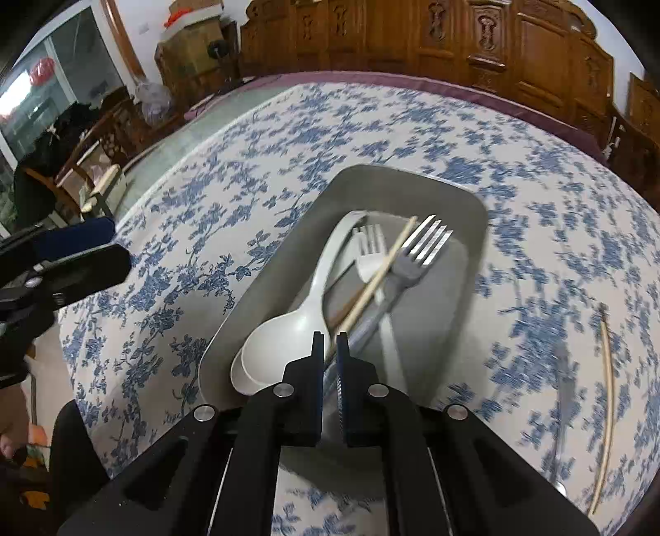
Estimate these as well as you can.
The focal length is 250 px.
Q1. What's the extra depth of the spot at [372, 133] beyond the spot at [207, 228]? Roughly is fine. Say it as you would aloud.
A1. Five centimetres

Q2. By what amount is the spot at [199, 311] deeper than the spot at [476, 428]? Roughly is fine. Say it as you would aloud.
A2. Sixteen centimetres

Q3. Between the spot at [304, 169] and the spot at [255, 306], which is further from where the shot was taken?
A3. The spot at [304, 169]

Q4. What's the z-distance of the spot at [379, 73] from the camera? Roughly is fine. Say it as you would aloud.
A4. Eighty-six centimetres

